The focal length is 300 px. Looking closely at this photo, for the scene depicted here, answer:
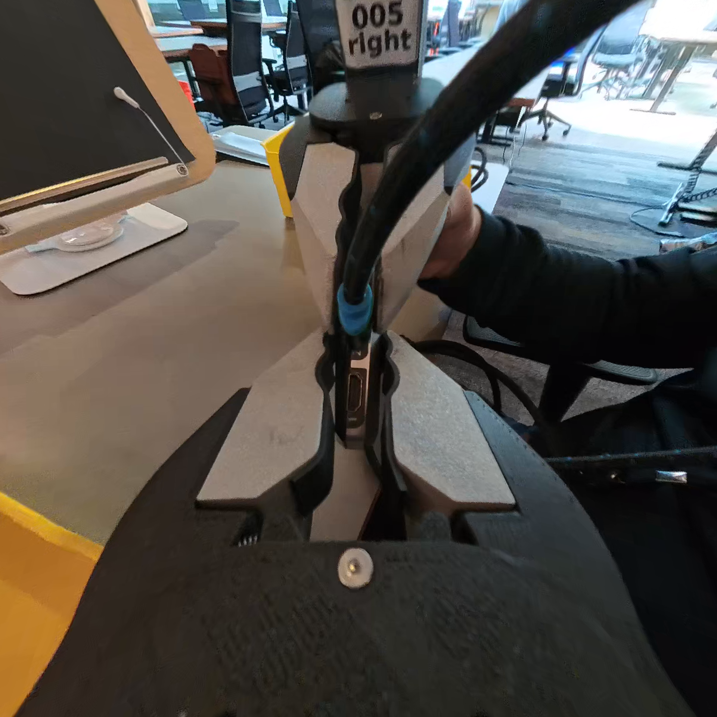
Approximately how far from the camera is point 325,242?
112 mm

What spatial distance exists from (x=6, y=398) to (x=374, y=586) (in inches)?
14.89

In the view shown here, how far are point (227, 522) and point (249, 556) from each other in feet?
0.039

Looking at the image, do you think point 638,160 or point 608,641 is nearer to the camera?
point 608,641

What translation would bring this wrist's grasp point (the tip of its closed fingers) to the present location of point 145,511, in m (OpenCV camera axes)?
(-0.043, 0.046, -0.091)

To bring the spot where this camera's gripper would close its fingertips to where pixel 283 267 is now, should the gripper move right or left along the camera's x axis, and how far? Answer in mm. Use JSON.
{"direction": "left", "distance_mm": 99}

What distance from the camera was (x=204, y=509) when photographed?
63 mm

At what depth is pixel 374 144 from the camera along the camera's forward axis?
0.500ft

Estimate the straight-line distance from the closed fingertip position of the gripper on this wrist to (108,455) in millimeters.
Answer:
226

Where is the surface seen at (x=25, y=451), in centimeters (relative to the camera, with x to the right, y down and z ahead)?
(-25.8, 7.2, 23.3)

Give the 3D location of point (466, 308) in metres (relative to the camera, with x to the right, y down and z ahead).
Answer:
(0.098, -0.046, 0.274)

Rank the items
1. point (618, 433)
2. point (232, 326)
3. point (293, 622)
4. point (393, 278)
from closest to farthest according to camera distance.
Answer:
1. point (293, 622)
2. point (393, 278)
3. point (618, 433)
4. point (232, 326)

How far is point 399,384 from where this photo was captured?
9.7cm

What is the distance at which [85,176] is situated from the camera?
1.052 feet

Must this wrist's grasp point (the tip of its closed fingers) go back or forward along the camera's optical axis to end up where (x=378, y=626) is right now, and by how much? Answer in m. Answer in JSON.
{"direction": "back", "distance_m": 0.109}

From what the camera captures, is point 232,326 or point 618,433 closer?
point 618,433

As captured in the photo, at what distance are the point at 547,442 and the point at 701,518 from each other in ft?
0.356

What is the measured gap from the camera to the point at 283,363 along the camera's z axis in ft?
0.349

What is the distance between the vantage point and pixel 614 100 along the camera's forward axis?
183.90 inches

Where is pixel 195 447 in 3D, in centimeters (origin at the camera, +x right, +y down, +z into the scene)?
(-4.1, 2.2, 7.5)

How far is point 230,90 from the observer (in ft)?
7.297

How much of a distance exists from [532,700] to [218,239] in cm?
51.7

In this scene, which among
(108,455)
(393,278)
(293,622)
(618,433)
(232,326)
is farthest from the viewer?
(232,326)

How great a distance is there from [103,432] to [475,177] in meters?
0.528

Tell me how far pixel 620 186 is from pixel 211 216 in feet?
11.264

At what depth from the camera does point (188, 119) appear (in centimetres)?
39.6

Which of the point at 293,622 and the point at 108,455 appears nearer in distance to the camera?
the point at 293,622
